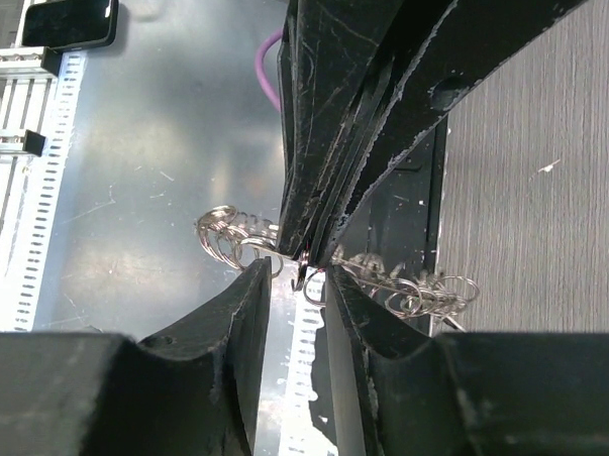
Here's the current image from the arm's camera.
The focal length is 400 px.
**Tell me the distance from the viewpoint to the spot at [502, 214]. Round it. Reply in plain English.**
The camera is 40 centimeters from the spot at [502, 214].

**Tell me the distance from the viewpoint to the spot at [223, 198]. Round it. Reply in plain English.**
The camera is 46 centimeters from the spot at [223, 198].

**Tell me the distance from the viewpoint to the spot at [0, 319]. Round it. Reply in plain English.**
The camera is 51 centimeters from the spot at [0, 319].

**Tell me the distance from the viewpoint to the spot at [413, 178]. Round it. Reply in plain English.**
The camera is 42 centimeters from the spot at [413, 178].

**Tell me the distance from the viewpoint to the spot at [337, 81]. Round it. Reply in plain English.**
The camera is 9 centimeters from the spot at [337, 81].

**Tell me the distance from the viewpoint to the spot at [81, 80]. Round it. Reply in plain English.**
The camera is 53 centimeters from the spot at [81, 80].

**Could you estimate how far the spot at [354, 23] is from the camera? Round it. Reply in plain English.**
Depth: 8 centimeters.

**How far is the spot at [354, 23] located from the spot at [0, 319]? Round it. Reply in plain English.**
I get 61 centimeters.

